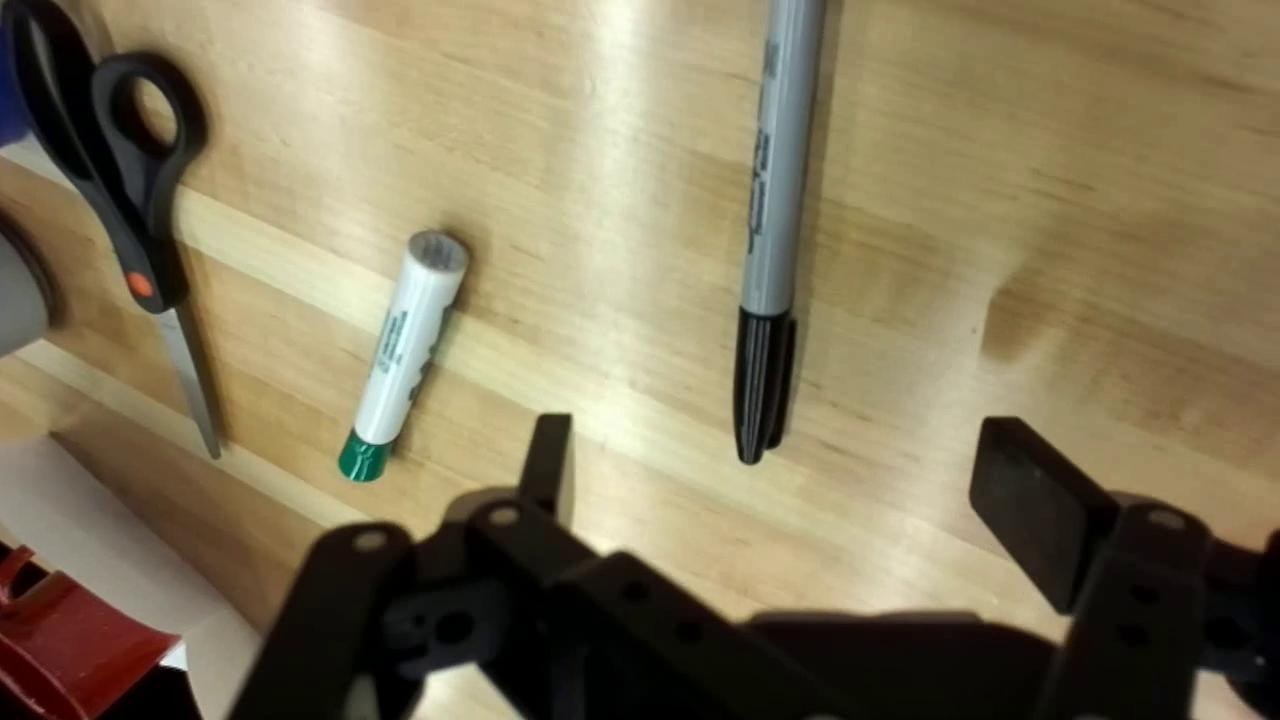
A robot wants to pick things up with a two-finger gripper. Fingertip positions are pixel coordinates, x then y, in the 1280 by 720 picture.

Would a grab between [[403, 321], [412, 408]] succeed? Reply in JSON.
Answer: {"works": false, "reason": "too_narrow"}

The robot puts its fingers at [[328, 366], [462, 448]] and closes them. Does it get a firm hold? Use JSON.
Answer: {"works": true}

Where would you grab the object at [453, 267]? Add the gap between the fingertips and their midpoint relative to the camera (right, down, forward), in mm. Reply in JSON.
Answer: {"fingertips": [[365, 334], [451, 398]], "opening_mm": 38, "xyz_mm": [-82, 2, 257]}

